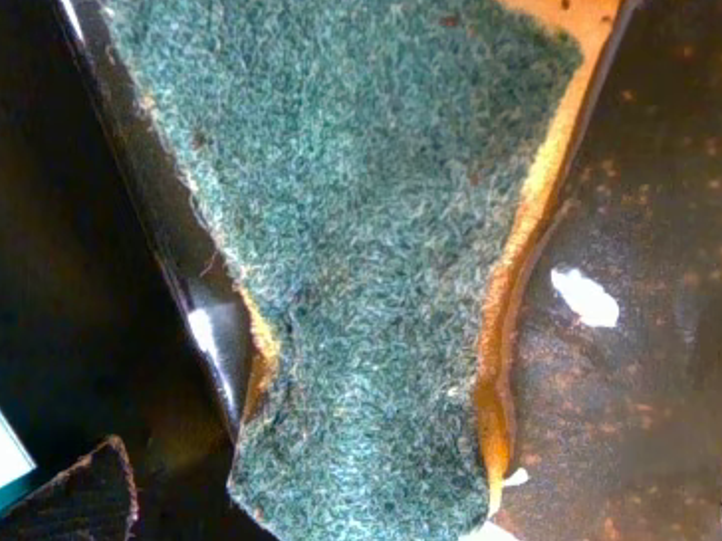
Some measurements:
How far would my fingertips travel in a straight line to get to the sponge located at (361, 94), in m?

About 0.057 metres.

